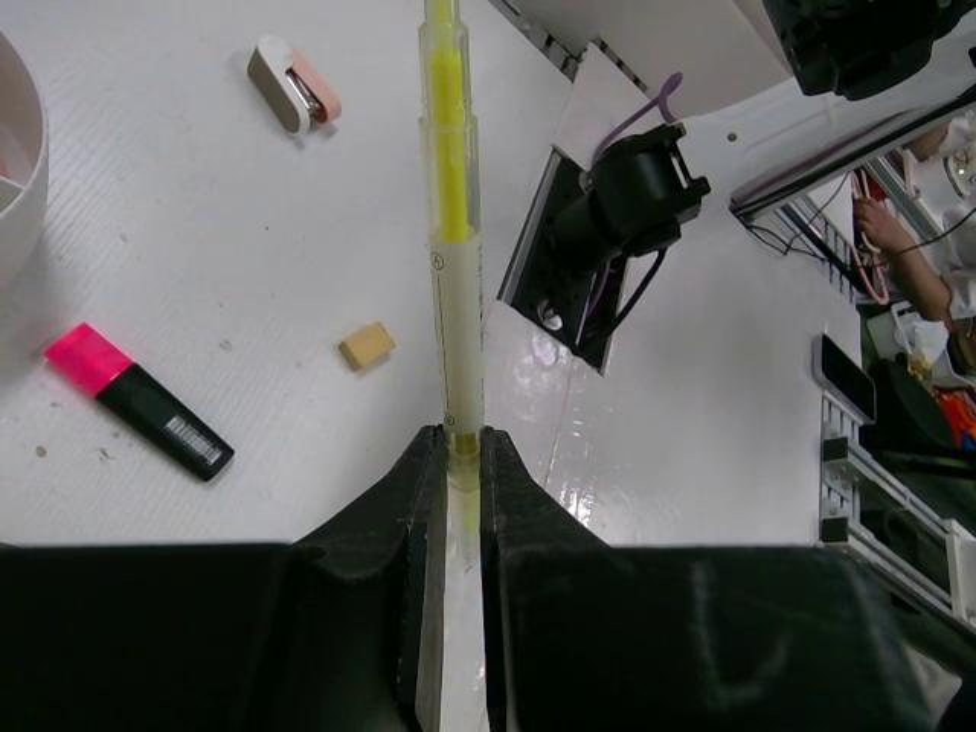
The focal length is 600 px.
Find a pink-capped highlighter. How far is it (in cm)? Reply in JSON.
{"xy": [99, 369], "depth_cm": 30.8}
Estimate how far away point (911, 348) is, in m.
2.901
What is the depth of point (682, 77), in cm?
70.5
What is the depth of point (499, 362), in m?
0.486
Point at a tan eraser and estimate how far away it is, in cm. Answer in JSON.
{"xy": [368, 343], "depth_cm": 41.0}
